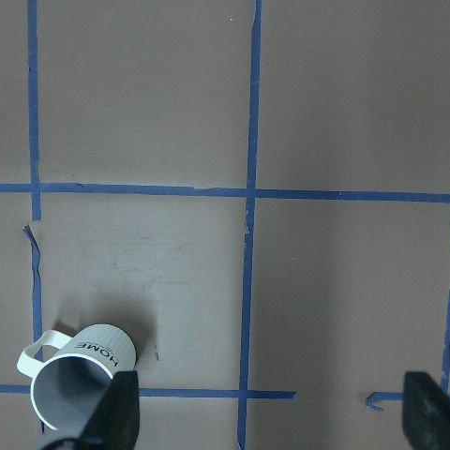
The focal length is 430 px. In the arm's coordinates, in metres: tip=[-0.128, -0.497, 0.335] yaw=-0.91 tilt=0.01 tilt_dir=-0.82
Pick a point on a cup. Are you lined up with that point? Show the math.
Cup: at (69, 383)
Going straight down, the gripper lands at: (241, 245)
Gap right in the image ≈ -0.189 m
Gap up in the image ≈ -0.145 m
Image right, in the arm's axes = (cos(yaw), sin(yaw)) = (cos(-0.91), sin(-0.91)) = (0.614, -0.790)
Image up, in the arm's axes = (-sin(yaw), cos(yaw)) = (0.790, 0.614)
Move = gap right × image right + gap up × image up = -0.189 × (0.614, -0.790) + (-0.145) × (0.790, 0.614) = (-0.231, 0.060) m
Goal = tip + move = (-0.128, -0.497) + (-0.231, 0.060) = (-0.359, -0.437) m
Length of the move = √((-0.231)² + 0.060²) = 0.239 m
Lined up (within 0.02 m)? 0.239 ≥ 0.02, so no
